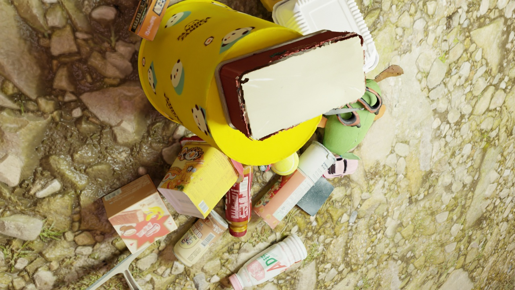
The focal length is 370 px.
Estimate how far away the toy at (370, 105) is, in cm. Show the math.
Edges: (392, 64), (341, 157)
Physical size parallel to the image plane: about 23.1 cm
Size in the image = sqrt((392 - 341)^2 + (157 - 64)^2) = 106 px
Distance = focal length * physical size / size in the image = 370 * 23.1 / 106 = 80.6 cm
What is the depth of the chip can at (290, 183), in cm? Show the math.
Edges: (326, 148), (263, 218)
Physical size parallel to the image plane: about 21.6 cm
Size in the image = sqrt((326 - 263)^2 + (218 - 148)^2) = 94 px
Distance = focal length * physical size / size in the image = 370 * 21.6 / 94 = 85.0 cm
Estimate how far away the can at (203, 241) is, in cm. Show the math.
Edges: (220, 216), (179, 260)
Physical size parallel to the image plane: about 12.8 cm
Size in the image = sqrt((220 - 179)^2 + (260 - 216)^2) = 60 px
Distance = focal length * physical size / size in the image = 370 * 12.8 / 60 = 78.9 cm
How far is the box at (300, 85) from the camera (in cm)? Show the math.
Edges: (224, 106), (364, 60)
Physical size parallel to the image plane: about 17.1 cm
Size in the image = sqrt((364 - 224)^2 + (106 - 60)^2) = 147 px
Distance = focal length * physical size / size in the image = 370 * 17.1 / 147 = 43.0 cm
